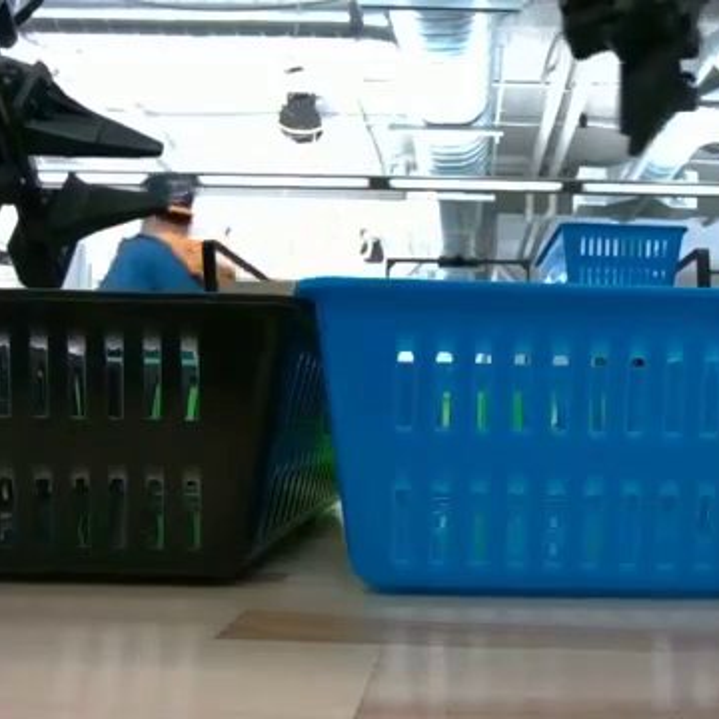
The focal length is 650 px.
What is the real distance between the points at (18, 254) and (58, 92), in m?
0.111
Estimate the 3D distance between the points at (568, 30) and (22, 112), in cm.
40.1
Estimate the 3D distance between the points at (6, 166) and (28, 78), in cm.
5.7
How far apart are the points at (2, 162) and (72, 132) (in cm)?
5.0
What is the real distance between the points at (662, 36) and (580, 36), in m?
0.090
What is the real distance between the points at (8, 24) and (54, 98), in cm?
4.2
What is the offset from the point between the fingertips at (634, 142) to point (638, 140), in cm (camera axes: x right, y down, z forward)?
0.8, -0.8, 1.8
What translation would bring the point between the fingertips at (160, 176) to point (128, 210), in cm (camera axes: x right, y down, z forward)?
-2.3, 2.2, 0.3
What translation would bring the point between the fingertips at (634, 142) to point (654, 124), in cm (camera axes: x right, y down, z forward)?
2.1, -2.0, 1.6
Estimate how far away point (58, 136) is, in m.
0.376
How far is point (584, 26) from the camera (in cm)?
53.7
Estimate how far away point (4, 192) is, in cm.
41.4
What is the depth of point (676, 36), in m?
0.473
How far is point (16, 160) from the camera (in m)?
0.405
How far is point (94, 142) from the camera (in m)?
0.388
